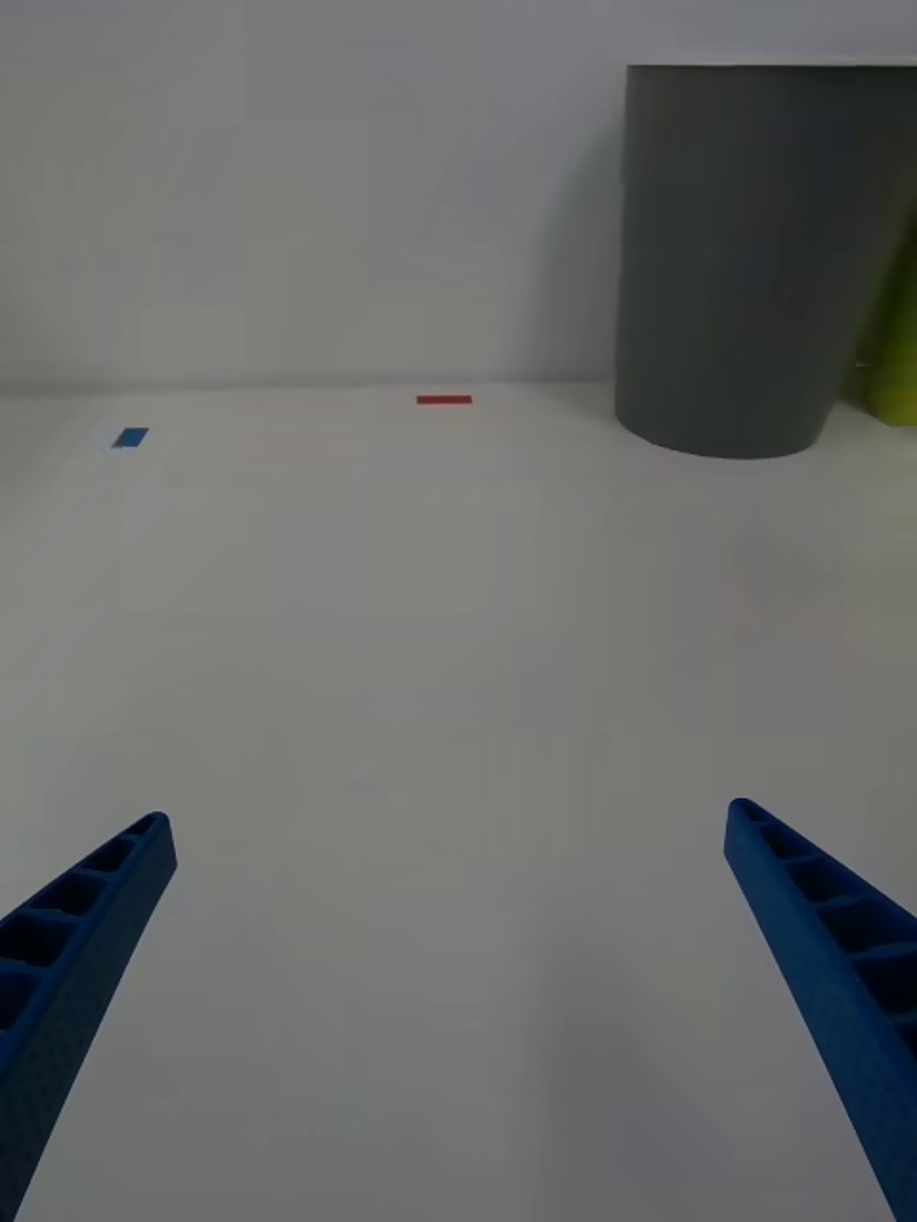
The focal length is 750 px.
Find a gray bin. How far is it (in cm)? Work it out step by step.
Pixel: (755, 260)
Endpoints: (759, 456), (774, 65)
Size in pixels = sqrt((774 - 759)^2 + (456 - 65)^2) = 391 px
True size: about 22.8 cm
Distance from the camera = focal length * true size / size in pixels = 750 * 22.8 / 391 = 43.7 cm
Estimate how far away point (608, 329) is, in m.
0.633
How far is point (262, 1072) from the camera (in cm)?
20.1
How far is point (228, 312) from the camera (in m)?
0.602
